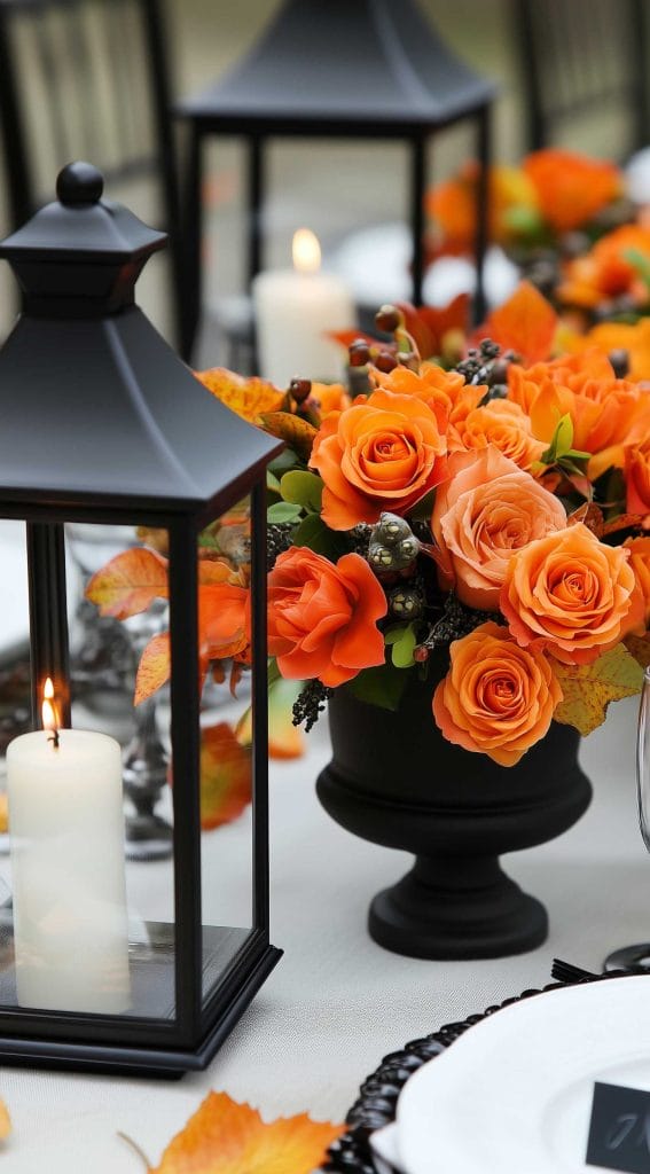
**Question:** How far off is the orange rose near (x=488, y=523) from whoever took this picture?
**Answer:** 133.3 cm

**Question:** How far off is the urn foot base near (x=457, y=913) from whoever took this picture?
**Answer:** 144.3 cm

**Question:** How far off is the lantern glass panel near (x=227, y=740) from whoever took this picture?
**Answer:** 132.0 cm

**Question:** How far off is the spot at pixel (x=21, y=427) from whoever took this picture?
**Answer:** 124.4 cm

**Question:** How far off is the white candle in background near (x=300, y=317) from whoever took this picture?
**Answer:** 222.2 cm

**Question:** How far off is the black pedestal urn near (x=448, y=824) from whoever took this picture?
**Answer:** 140.4 cm

